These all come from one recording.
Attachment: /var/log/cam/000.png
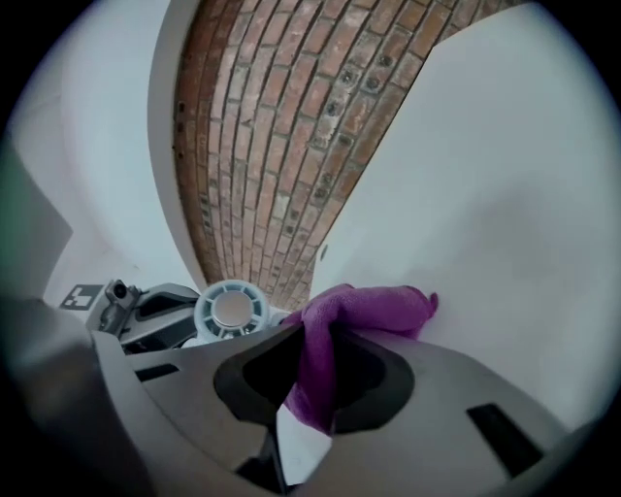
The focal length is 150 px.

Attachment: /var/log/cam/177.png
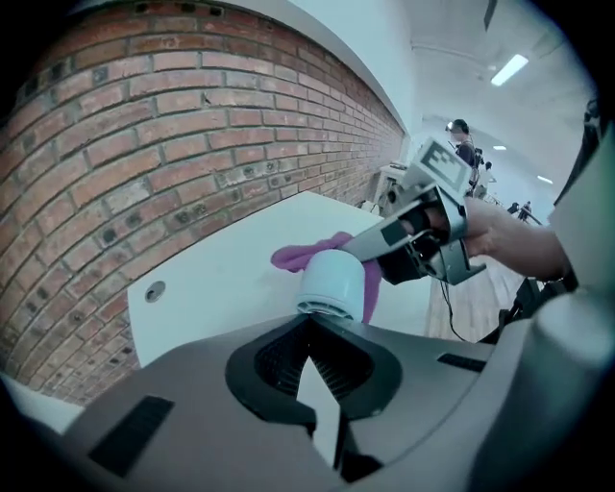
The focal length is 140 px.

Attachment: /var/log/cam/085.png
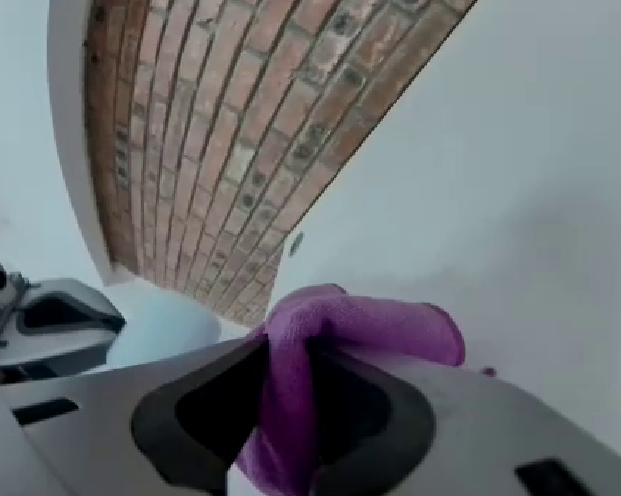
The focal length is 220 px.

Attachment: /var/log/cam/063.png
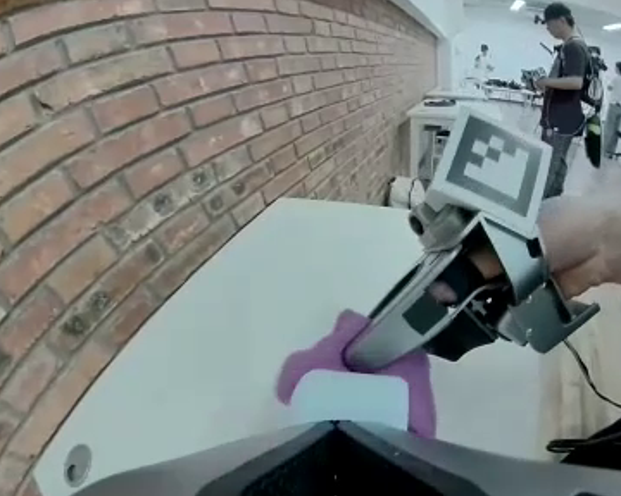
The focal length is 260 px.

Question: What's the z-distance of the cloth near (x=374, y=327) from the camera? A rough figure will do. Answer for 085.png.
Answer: 98 millimetres

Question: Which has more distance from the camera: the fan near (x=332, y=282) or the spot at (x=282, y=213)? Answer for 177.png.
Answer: the spot at (x=282, y=213)

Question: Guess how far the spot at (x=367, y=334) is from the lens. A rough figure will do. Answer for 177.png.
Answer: 70 millimetres

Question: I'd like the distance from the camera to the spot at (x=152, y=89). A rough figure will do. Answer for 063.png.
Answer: 396 millimetres

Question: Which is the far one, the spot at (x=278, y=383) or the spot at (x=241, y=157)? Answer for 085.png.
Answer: the spot at (x=241, y=157)

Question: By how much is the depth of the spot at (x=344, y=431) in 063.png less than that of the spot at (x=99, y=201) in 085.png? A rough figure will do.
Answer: 554 millimetres

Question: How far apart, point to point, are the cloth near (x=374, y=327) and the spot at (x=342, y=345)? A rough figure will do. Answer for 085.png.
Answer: 16 millimetres

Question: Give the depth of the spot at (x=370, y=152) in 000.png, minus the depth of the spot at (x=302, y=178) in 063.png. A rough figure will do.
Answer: -481 millimetres

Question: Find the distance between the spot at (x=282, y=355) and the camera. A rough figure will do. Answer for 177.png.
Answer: 74 millimetres

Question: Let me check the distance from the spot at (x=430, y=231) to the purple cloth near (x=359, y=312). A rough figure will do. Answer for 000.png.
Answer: 120 millimetres

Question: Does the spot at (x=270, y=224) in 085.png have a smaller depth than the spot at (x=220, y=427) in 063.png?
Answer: no

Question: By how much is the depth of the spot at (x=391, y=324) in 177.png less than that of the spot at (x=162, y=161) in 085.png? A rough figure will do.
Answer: 252 millimetres

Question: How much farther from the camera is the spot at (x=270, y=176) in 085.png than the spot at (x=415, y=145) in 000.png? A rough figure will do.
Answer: 319 millimetres

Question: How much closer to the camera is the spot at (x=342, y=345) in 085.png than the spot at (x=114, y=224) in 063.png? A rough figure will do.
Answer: 279 millimetres

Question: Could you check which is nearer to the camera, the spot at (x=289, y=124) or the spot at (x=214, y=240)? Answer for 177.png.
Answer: the spot at (x=214, y=240)

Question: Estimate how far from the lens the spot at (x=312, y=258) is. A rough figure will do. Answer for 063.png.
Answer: 487 millimetres

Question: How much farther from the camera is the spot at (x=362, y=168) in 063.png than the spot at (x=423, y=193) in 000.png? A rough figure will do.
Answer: 1120 millimetres

